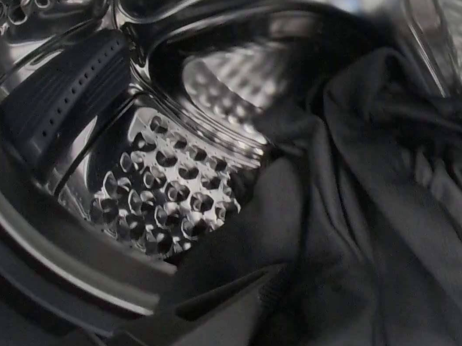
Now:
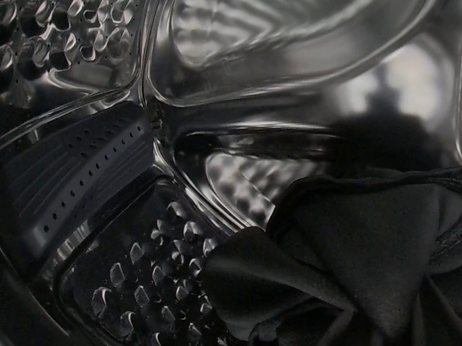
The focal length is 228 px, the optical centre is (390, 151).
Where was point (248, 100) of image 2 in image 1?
[212, 0]
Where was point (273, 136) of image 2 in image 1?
[237, 29]
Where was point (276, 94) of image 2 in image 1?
out of view
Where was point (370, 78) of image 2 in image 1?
out of view
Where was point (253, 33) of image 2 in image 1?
out of view
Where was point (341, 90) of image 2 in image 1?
out of view
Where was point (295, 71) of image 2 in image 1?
out of view
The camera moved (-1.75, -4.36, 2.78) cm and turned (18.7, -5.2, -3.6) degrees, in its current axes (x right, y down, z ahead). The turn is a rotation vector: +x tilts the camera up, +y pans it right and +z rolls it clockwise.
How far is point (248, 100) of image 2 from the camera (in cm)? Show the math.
Same point in image 1: (212, 0)
Lens distortion: too large to triangulate
Estimated depth: about 16.1 cm
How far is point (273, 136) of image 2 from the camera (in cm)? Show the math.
Same point in image 1: (237, 29)
Lens distortion: too large to triangulate
Estimated depth: about 17.4 cm
